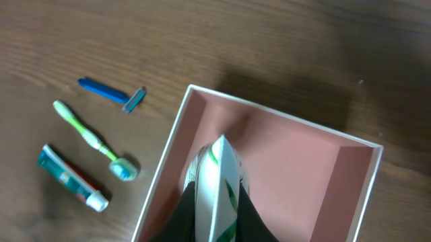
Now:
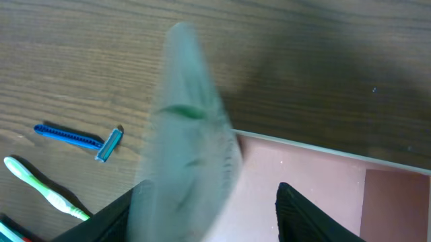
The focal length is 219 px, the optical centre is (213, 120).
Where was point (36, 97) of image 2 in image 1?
[80, 57]
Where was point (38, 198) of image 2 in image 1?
[76, 135]
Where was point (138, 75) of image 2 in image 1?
[163, 47]
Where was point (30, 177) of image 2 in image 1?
[72, 118]
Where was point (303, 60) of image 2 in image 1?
[303, 49]
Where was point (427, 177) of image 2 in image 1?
[372, 148]
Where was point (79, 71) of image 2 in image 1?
[116, 39]
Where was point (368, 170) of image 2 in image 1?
[340, 147]
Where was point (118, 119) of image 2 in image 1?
[143, 82]
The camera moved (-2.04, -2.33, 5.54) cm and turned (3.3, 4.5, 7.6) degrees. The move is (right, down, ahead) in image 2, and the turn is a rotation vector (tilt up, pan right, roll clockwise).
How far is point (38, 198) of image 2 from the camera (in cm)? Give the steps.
Same point in image 1: (76, 135)
Lens distortion: small
Corrected for the turn = (76, 135) rotated by (-3.3, -4.5, -7.6) degrees = (54, 169)
Disparity in y = 169 - 198 = -29 px
Pixels from centre = 169 - 120 = 49 px
Depth = (focal length · move down - pixels from centre · move ahead) / disparity = (219 · (-2.33) - 49 · 5.54) / (-29) = (-510.27 - 271.46) / (-29) = -781.73 / (-29) = 27.0 cm
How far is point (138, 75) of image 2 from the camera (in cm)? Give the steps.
Same point in image 1: (163, 47)
Lens distortion: small
Corrected for the turn = (163, 47) rotated by (-3.3, -4.5, -7.6) degrees = (137, 68)
Disparity in y = 68 - 75 = -7 px, too small to triangulate
Estimated depth ≈ 28.2 cm
